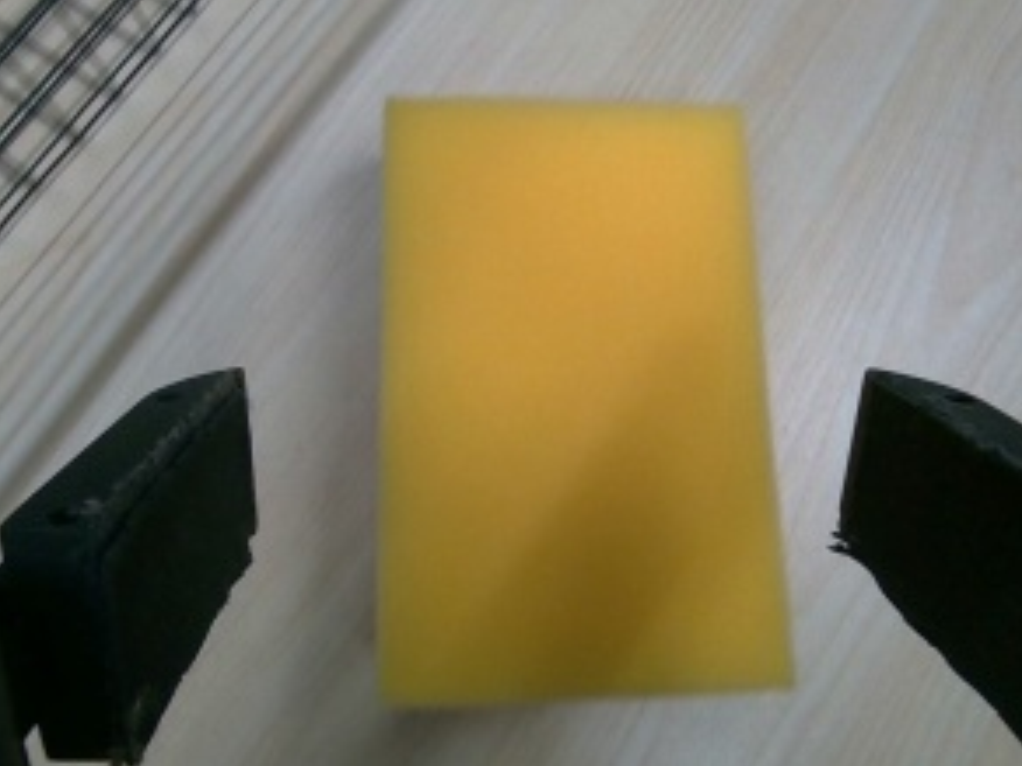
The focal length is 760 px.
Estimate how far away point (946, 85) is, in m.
0.185
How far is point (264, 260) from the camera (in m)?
0.165
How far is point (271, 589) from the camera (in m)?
0.153
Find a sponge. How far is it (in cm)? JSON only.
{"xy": [579, 396], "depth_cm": 12.8}
